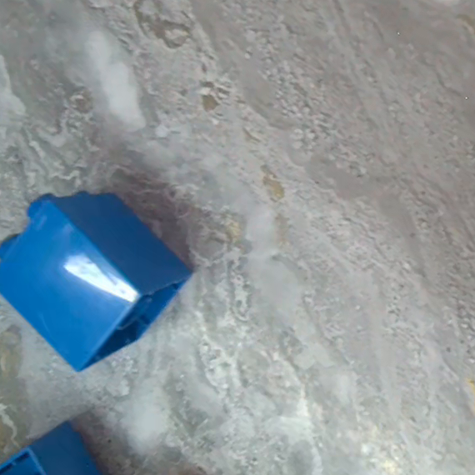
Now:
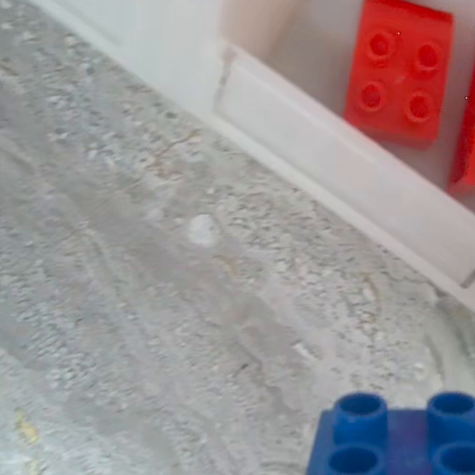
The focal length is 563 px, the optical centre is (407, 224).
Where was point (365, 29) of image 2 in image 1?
out of view
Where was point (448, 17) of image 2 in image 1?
out of view
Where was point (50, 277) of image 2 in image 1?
[292, 34]
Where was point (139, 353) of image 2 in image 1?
[378, 118]
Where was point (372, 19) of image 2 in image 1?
out of view
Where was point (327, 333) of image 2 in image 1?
out of view
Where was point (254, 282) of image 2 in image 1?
out of view
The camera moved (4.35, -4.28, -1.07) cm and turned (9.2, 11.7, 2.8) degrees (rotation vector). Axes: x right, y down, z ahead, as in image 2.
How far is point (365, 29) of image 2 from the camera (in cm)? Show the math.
Match in image 1: out of view, so can't triangulate
Estimated depth ≈ 18.4 cm
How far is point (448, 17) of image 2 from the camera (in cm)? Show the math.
Match in image 1: out of view, so can't triangulate
Estimated depth ≈ 19.2 cm
